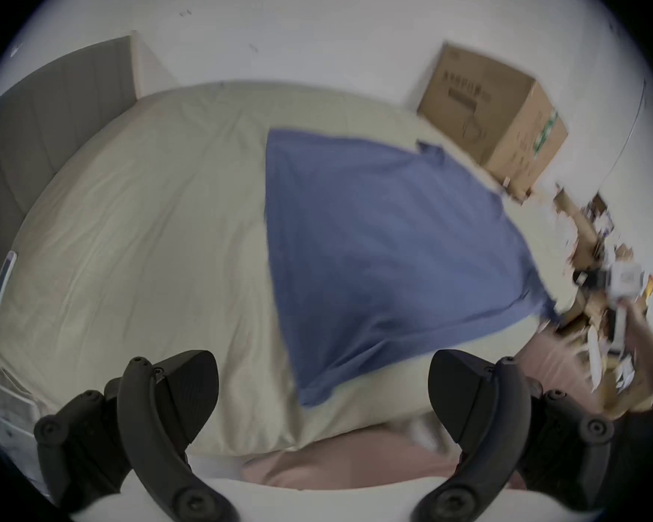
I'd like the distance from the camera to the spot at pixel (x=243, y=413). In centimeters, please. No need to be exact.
approximately 15 cm
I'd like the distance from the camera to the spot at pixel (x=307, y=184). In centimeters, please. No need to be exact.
approximately 32 cm
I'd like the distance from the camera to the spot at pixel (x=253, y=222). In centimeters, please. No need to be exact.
approximately 26 cm
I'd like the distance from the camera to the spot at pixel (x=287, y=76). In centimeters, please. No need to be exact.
approximately 74 cm
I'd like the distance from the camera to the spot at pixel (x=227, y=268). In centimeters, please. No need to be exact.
approximately 22 cm
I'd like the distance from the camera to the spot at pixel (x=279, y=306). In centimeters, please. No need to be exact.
approximately 21 cm
